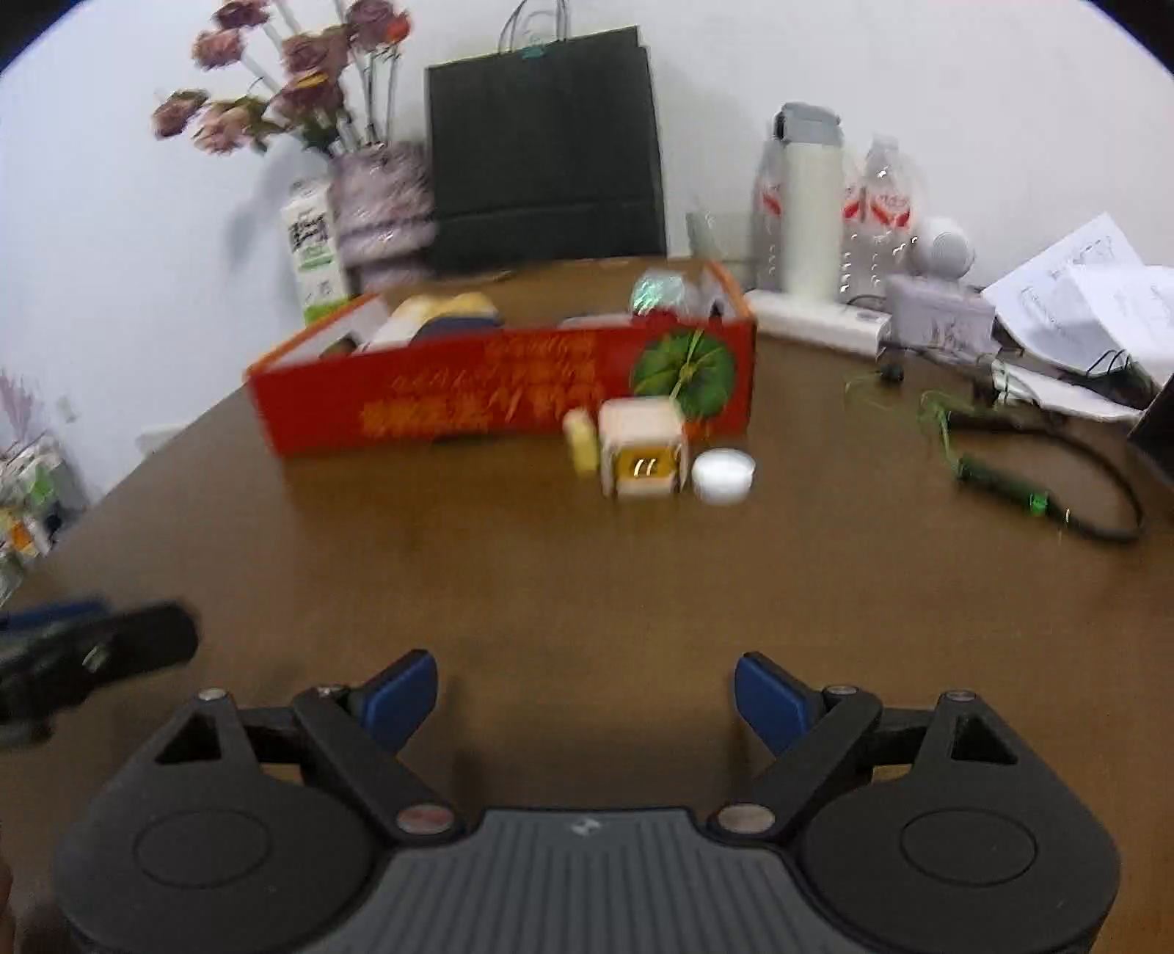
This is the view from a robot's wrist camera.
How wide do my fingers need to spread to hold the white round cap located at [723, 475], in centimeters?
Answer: about 3.1 centimeters
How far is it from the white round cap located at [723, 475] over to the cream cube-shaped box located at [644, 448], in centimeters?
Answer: about 4.1 centimeters
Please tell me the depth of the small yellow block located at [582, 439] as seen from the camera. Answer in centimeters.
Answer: about 28.2 centimeters
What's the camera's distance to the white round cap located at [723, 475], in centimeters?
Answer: about 25.7 centimeters
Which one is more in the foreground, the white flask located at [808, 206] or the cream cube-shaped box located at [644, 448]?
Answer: the cream cube-shaped box
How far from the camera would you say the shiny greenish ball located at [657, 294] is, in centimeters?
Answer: about 42.5 centimeters
